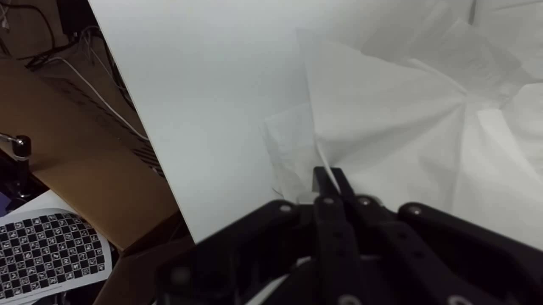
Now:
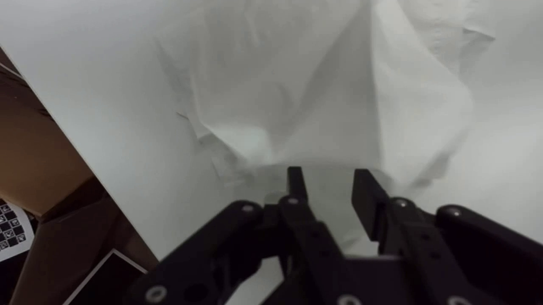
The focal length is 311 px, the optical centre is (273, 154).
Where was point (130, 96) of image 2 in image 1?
[234, 169]
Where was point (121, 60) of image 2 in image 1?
[232, 139]
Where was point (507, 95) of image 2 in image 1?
out of view
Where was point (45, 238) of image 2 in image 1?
[120, 271]
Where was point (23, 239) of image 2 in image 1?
[102, 268]
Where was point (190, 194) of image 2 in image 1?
hidden
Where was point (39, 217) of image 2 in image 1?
[120, 251]
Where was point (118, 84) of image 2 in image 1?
[226, 158]
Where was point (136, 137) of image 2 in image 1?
[232, 205]
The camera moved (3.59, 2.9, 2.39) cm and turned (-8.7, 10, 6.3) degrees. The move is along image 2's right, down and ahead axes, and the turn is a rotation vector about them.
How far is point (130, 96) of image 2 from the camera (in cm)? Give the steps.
Same point in image 1: (234, 169)
Lens distortion: small
With the camera's turn undone = (234, 169) rotated by (8.7, -10, -6.3) degrees = (176, 129)
Shift in x = 176 - 130 = 46 px
Pixels from centre = 176 - 273 = -97 px
Depth = (focal length * move right - pixels from centre * move ahead) / shift = (311 * 3.59 - (-97) * 2.39) / 46 = (1116.49 - (-231.83)) / 46 = 1348.32 / 46 = 29.3 cm
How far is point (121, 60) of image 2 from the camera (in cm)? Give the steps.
Same point in image 1: (232, 139)
Lens distortion: small
With the camera's turn undone = (232, 139) rotated by (8.7, -10, -6.3) degrees = (169, 97)
Shift in x = 169 - 121 = 48 px
Pixels from centre = 169 - 273 = -104 px
Depth = (focal length * move right - pixels from centre * move ahead) / shift = (311 * 3.59 - (-104) * 2.39) / 48 = (1116.49 - (-248.56)) / 48 = 1365.05 / 48 = 28.4 cm
